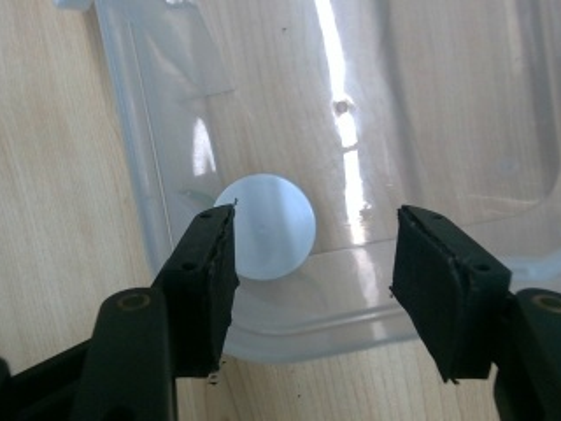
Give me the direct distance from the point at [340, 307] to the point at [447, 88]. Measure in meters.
0.127 meters.
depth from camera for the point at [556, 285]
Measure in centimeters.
20.1 centimeters.
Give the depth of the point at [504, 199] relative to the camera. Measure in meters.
0.200 meters.
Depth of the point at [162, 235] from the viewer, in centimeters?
20.1 centimeters.
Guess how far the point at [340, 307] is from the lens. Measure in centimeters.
20.4 centimeters.
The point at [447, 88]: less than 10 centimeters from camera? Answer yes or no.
No.
